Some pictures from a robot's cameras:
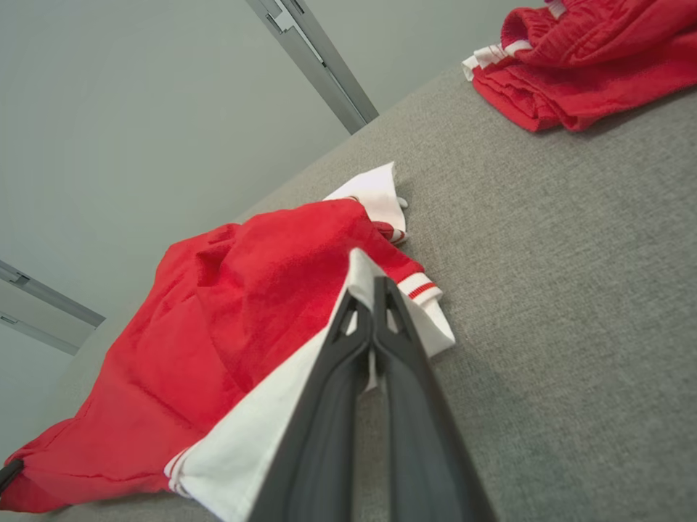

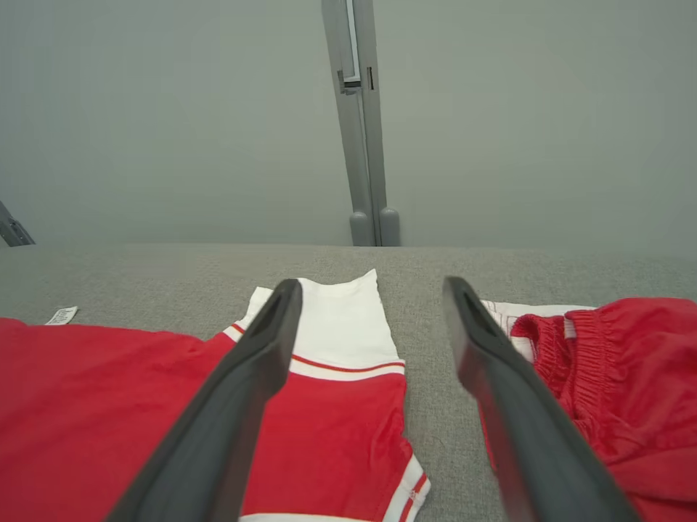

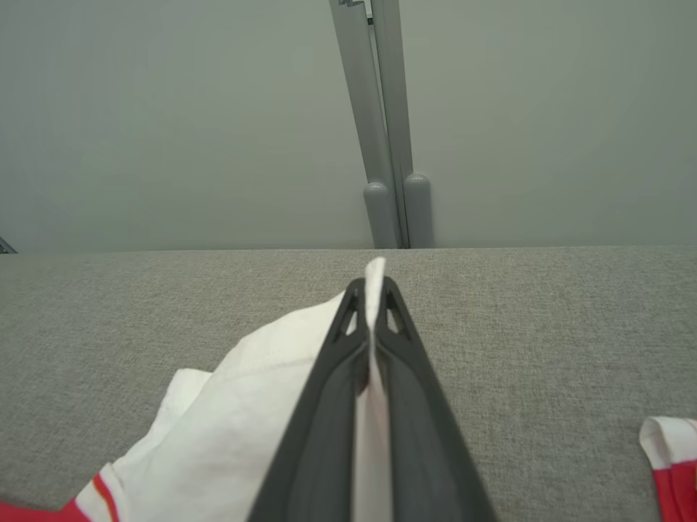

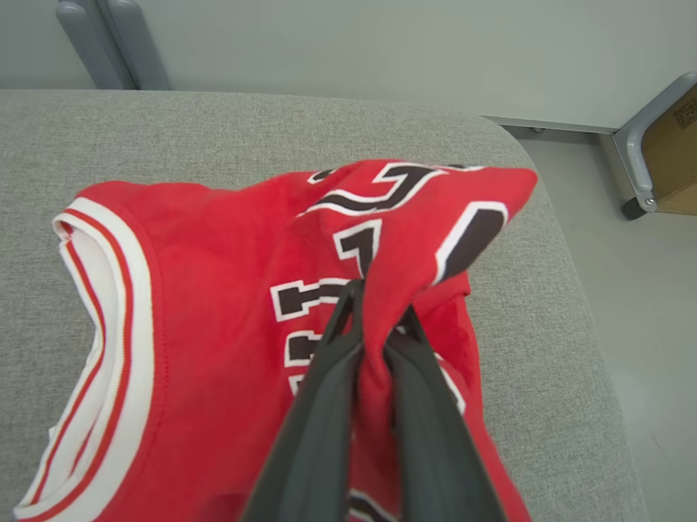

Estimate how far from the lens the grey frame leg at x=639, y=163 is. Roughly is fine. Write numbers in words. seventy-six centimetres
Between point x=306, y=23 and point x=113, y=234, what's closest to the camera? point x=113, y=234
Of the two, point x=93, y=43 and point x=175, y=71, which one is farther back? point x=175, y=71
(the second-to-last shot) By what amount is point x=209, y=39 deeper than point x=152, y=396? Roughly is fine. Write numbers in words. twenty-one centimetres
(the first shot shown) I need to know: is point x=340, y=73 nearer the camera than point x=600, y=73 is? no
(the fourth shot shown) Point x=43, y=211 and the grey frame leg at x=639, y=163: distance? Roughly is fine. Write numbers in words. one hundred centimetres
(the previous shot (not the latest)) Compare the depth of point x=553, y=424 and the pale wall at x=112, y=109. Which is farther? the pale wall at x=112, y=109
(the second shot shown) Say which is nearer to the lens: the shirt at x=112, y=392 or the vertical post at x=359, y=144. the shirt
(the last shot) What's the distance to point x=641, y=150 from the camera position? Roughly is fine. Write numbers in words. eighty centimetres
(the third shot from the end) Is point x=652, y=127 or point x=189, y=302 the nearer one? point x=189, y=302
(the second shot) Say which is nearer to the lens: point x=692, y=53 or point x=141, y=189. point x=692, y=53
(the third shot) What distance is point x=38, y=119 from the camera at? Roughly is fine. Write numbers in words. fifty centimetres
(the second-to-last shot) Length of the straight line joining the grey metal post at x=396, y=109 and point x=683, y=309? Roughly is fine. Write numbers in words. thirty-three centimetres
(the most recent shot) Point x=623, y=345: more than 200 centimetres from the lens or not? no
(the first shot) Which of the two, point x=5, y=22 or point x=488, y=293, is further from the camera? point x=5, y=22
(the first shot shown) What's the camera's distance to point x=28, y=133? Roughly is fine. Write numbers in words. sixty-two centimetres
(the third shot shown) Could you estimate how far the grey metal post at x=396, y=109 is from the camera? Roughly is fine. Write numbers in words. forty-one centimetres
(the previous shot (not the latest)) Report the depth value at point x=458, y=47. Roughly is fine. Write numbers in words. thirty-six centimetres
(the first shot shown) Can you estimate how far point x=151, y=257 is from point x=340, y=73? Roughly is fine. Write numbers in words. fifty-seven centimetres
